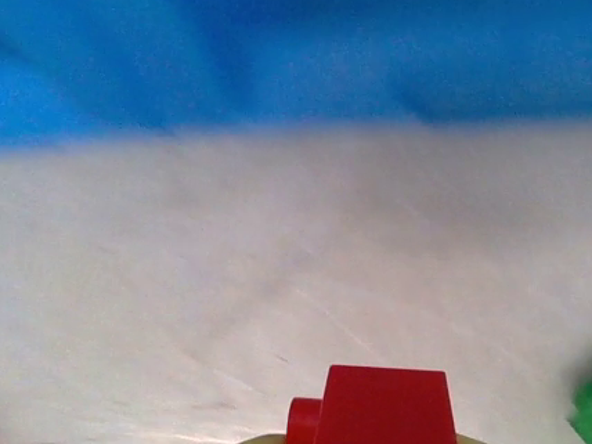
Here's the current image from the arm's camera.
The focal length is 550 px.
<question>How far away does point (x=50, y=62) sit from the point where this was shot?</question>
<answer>Approximately 8.1 centimetres.</answer>
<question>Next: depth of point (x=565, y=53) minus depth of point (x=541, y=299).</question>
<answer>Approximately -5.8 centimetres.</answer>
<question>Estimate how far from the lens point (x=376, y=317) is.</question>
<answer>Approximately 14.8 centimetres.</answer>
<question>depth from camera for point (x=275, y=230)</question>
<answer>Approximately 15.1 centimetres.</answer>
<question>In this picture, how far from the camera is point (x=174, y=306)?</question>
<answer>Approximately 16.1 centimetres.</answer>
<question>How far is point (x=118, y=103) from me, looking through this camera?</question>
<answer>Approximately 8.9 centimetres.</answer>
